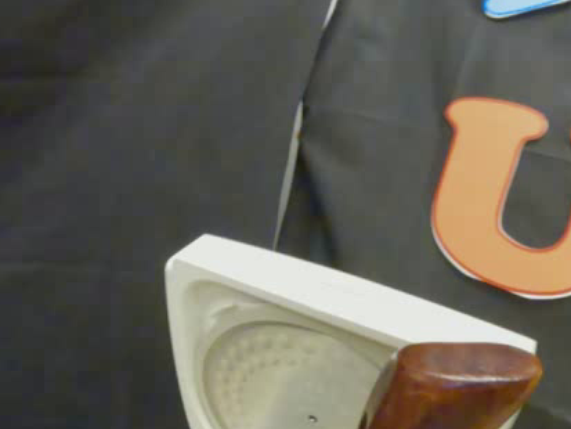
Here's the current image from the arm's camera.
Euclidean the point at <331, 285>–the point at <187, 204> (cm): 61.3
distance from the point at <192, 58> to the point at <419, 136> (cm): 44.4
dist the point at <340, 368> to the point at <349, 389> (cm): 1.7
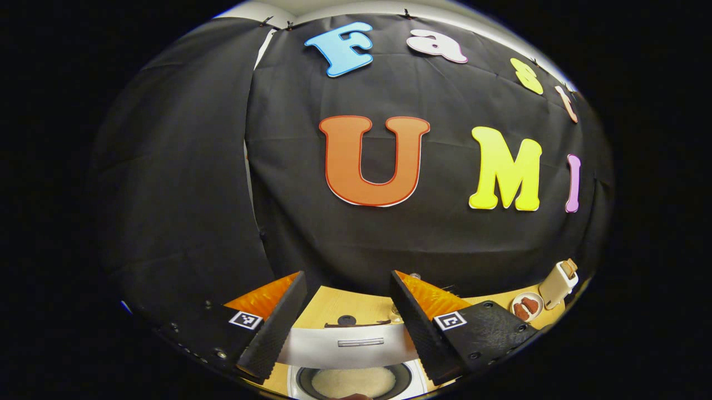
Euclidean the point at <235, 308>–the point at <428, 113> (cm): 55.8
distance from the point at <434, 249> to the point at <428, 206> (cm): 15.8
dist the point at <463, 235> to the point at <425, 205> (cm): 17.5
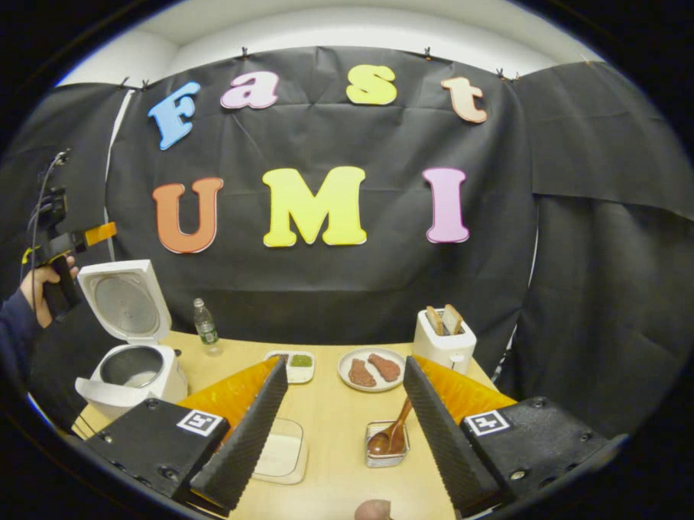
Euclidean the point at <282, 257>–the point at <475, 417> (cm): 83.3
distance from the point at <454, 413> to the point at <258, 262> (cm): 84.6
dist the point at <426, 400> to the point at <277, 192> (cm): 85.2
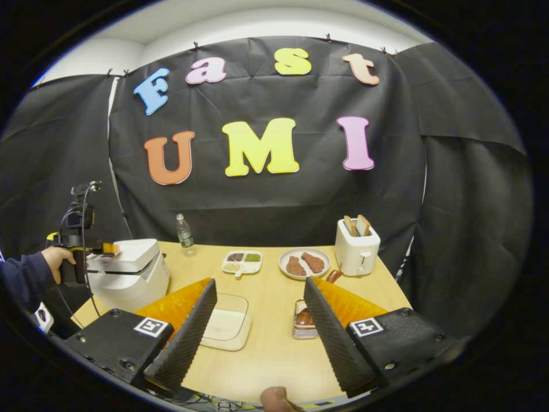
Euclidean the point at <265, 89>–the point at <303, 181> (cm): 58.9
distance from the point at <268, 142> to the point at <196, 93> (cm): 52.7
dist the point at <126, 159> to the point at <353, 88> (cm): 133.1
